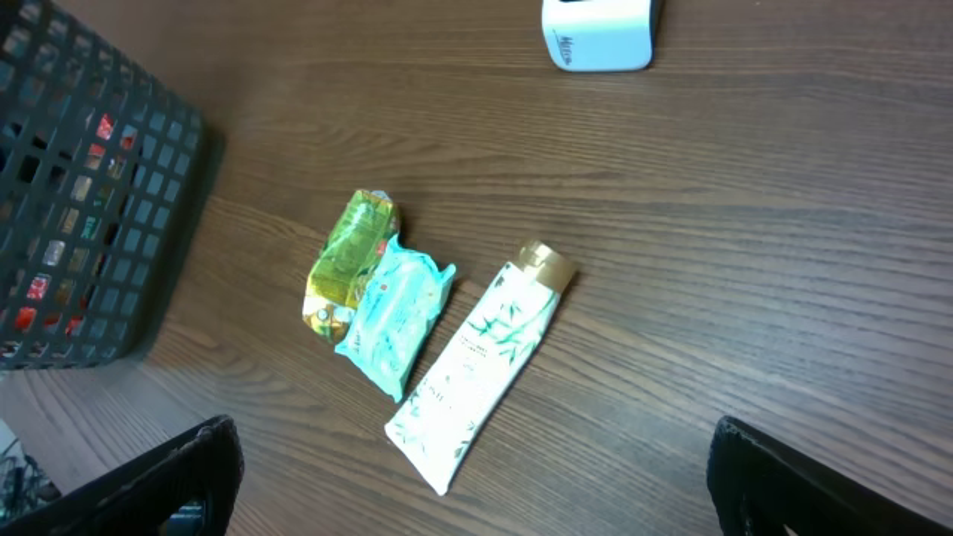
1. From the jaws, how far left or right is the gold cap?
right: 5.2 centimetres
2. From the jaws, how far left or right is the teal packet?
left: 5.8 centimetres
3. What is the depth gap between the gripper fingertips and the teal packet, along the approach direction only?
approx. 31.0 centimetres
